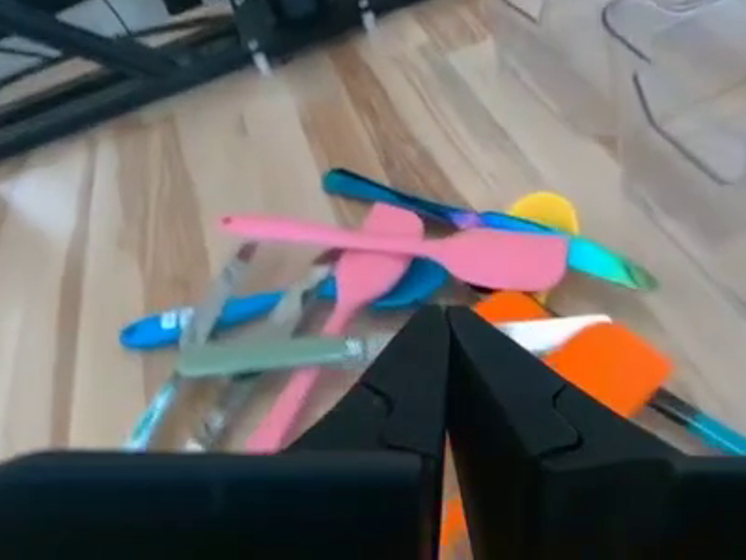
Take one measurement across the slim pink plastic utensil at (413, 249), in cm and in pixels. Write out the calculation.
Real size ≈ 19.6 cm
Endpoints: (227, 230), (566, 266)
Apparent size = sqrt((566 - 227)^2 + (266 - 230)^2) = 341 px
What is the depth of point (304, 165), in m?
0.447
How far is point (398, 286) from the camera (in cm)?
33.3
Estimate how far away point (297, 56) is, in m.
0.563
